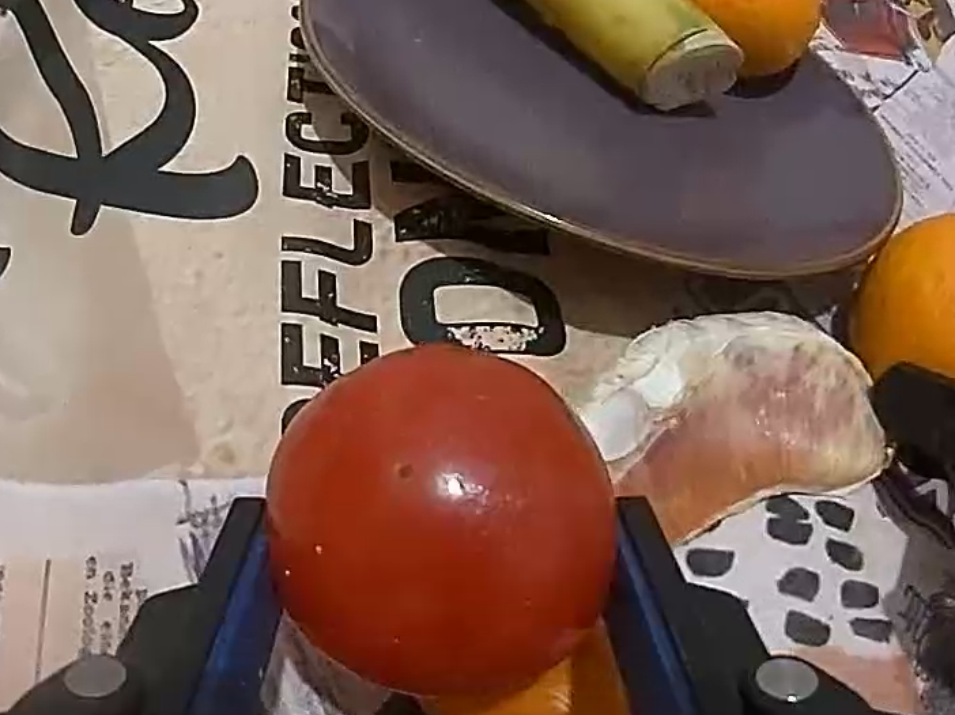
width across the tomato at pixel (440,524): 4.5cm
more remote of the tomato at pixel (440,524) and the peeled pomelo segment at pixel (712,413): the peeled pomelo segment
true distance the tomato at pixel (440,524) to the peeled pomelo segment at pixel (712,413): 9.6cm
